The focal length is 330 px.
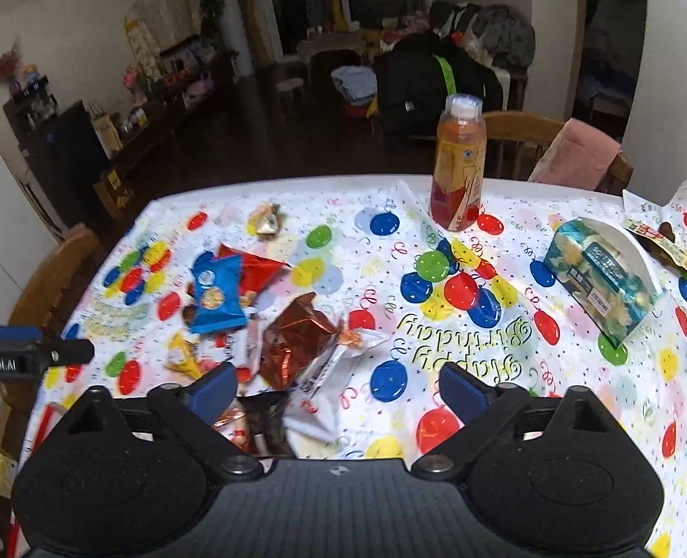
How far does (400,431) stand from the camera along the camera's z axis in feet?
0.955

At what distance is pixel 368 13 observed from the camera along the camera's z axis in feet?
11.330

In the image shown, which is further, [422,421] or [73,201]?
[73,201]

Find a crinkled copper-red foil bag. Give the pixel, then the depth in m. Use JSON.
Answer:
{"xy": [297, 337], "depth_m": 0.324}

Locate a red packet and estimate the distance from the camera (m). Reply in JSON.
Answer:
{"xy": [257, 268], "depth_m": 0.399}

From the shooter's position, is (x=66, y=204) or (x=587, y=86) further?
(x=587, y=86)

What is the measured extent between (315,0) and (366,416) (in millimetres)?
4989

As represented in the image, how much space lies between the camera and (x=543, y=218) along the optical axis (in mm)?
453

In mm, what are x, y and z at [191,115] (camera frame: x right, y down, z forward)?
(-1657, -1805, 3083)

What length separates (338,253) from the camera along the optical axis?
0.451 m

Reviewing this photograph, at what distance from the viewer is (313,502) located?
0.150ft

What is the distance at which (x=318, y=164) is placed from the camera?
6.382ft

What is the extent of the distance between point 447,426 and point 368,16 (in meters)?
4.909

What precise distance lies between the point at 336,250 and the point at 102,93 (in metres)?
3.006

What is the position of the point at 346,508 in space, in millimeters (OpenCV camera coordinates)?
(1, 37, 45)

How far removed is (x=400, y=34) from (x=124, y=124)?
2773mm

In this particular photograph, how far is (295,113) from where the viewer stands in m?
2.584

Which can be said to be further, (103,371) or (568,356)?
(103,371)

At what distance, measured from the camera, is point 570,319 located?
33.9cm
